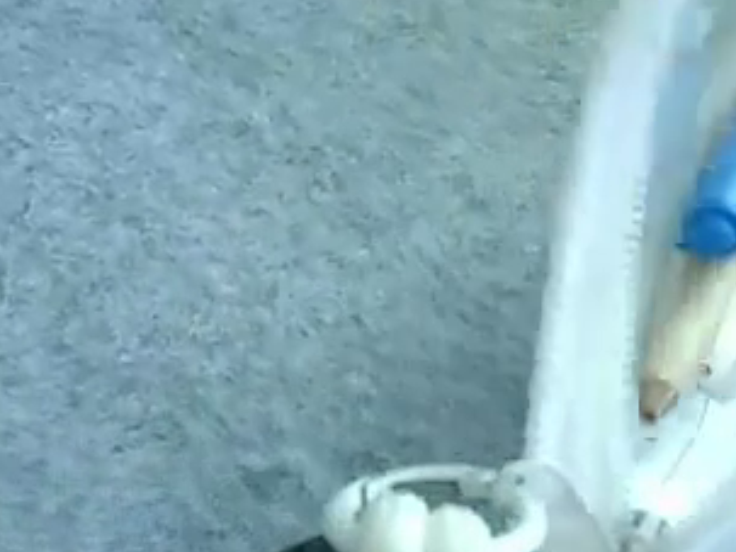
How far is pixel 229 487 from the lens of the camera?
0.25 meters

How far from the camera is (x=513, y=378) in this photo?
0.941 ft

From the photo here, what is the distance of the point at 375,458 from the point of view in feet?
0.87

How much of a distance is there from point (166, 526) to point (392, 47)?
0.646ft

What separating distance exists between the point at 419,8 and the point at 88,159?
13.7 cm

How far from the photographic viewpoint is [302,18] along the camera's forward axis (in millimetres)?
385

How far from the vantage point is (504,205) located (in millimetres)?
332

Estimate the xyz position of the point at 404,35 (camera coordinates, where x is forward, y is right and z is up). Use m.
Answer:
(0.386, 0.013, 0.083)

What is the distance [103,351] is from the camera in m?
0.28

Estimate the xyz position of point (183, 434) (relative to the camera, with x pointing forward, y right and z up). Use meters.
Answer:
(0.263, -0.044, -0.038)

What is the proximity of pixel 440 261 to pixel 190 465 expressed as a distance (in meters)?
0.10

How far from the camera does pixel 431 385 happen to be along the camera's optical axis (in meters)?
0.28

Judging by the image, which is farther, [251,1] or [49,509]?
[251,1]

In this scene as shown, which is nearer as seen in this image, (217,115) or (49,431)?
(49,431)

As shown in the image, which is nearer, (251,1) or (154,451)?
(154,451)

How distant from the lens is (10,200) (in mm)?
309

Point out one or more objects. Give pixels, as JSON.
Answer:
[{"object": "pencil", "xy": [705, 324]}]

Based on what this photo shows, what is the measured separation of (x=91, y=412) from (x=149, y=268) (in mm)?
48
